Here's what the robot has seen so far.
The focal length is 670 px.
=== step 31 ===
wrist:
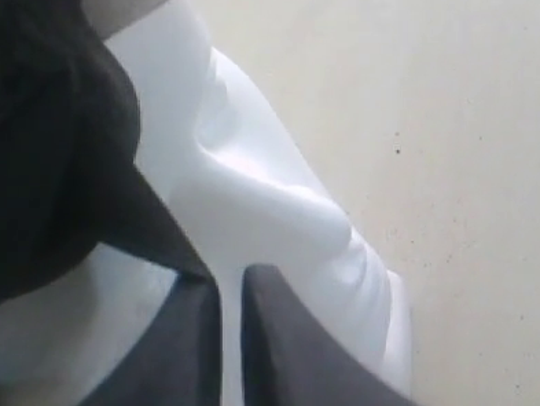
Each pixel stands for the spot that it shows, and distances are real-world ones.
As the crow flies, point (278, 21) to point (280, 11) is 0.4 in.
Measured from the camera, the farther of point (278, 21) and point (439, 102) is point (278, 21).
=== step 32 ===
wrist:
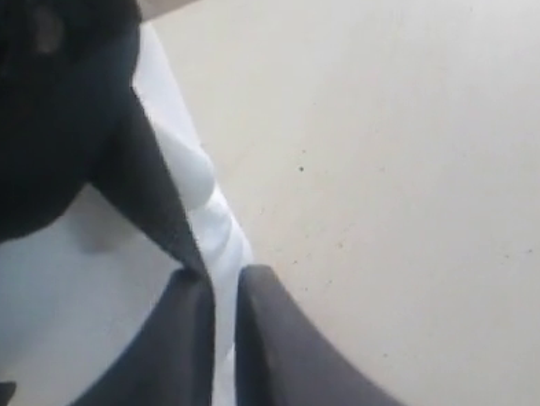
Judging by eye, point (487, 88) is 17.2 in from the camera.
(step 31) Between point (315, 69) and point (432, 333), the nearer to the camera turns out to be point (432, 333).
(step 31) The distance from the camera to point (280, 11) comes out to 22.8 in.
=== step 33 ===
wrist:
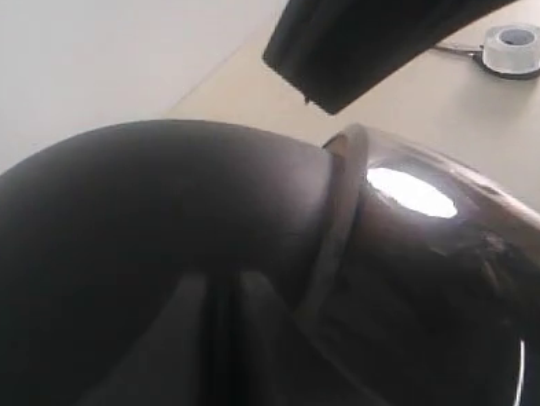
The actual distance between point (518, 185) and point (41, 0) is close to 19.4 in.
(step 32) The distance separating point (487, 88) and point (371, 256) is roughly 5.4 in.
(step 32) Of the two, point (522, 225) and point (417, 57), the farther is point (417, 57).
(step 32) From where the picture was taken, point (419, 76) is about 17.9 in away.
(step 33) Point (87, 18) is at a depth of 26.1 in.
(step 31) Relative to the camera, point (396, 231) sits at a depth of 17.2 in.
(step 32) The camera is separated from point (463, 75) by 17.6 in.
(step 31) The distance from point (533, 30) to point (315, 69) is 6.2 in.
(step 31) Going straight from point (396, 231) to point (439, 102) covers 3.8 in.
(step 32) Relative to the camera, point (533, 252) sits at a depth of 14.7 in.
